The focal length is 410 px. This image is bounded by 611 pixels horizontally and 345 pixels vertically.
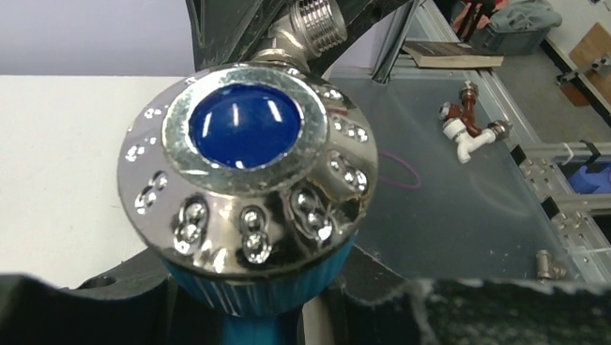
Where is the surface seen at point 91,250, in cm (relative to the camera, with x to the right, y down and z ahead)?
(-29.7, 10.9, 54.8)

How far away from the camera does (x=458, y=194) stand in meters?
0.727

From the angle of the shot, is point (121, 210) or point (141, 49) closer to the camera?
point (121, 210)

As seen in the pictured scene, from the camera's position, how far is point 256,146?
6.6 centimetres

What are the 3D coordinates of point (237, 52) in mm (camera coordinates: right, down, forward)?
(-23, -41, 137)

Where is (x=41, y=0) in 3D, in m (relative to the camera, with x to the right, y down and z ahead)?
(-0.455, -0.297, 0.659)

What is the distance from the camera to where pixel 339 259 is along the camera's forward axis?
0.067m

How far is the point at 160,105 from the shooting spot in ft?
0.236

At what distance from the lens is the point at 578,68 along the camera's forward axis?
236.4 centimetres

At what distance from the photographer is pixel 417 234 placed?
66.1 centimetres

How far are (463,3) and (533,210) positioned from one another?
36.58 inches

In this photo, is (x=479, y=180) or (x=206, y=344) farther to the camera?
(x=479, y=180)

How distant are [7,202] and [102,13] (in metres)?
0.362

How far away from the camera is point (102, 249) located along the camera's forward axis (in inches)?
21.74

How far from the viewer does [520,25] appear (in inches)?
92.39

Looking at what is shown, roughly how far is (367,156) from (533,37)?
283.7 cm

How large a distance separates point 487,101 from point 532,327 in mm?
948

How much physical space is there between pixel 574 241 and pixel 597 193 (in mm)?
134

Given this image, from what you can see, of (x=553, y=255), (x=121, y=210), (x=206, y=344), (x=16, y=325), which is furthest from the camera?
(x=553, y=255)

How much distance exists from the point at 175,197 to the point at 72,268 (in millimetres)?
565

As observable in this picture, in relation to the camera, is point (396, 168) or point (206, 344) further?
point (396, 168)

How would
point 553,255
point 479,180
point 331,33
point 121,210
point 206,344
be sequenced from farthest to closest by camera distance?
point 479,180 > point 553,255 > point 121,210 > point 331,33 > point 206,344

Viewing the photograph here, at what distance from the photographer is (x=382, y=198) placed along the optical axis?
694mm
